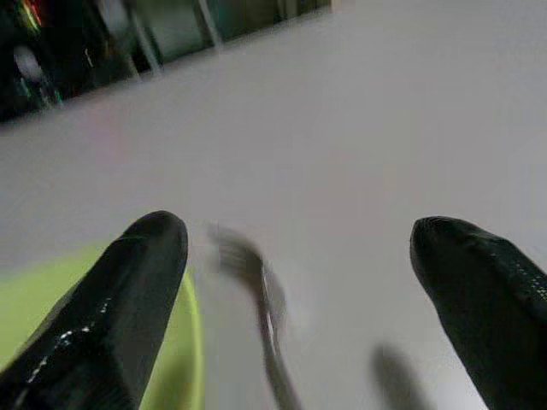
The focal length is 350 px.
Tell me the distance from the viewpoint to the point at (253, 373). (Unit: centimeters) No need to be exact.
11 centimeters
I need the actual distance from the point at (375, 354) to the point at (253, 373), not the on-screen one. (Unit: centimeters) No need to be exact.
4 centimeters
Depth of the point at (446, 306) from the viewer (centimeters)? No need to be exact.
9 centimeters
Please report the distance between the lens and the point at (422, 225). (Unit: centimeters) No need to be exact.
10 centimeters
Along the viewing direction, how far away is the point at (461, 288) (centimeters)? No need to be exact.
8 centimeters
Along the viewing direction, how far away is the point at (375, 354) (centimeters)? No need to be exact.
11 centimeters
